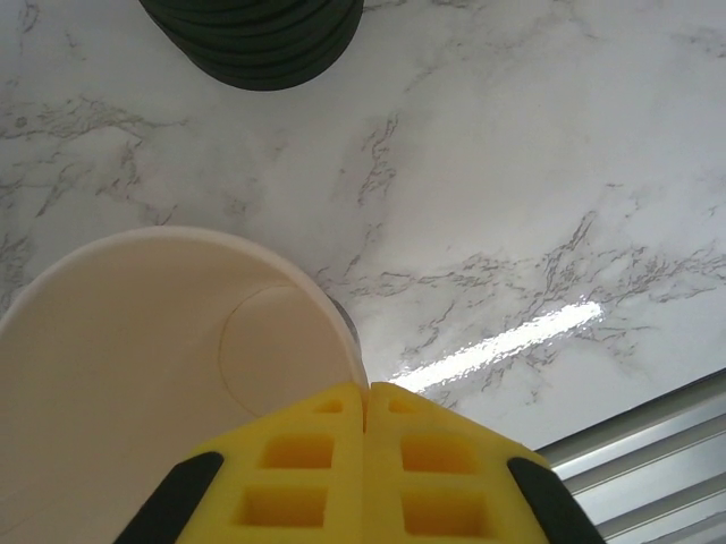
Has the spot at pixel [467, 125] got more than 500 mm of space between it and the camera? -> No.
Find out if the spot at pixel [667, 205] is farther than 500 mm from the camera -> No.
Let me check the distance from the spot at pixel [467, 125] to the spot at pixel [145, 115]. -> 144 mm.
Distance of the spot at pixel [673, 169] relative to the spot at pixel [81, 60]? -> 274 mm.
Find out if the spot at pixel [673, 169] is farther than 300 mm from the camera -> No.
